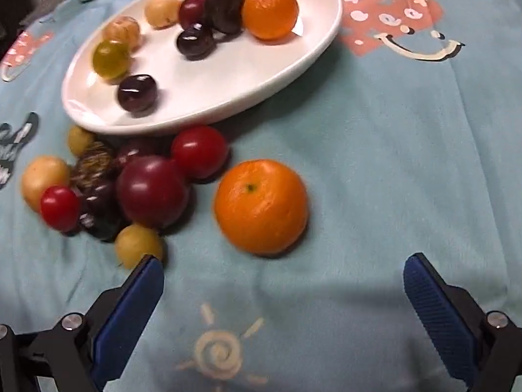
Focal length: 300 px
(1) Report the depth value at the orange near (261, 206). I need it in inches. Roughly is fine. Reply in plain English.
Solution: Maybe 5 inches.
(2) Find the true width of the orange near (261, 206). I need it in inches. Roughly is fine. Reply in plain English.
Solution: 2 inches or so.
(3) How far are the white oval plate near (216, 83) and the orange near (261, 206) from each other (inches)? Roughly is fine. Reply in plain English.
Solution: It comes to 5 inches.
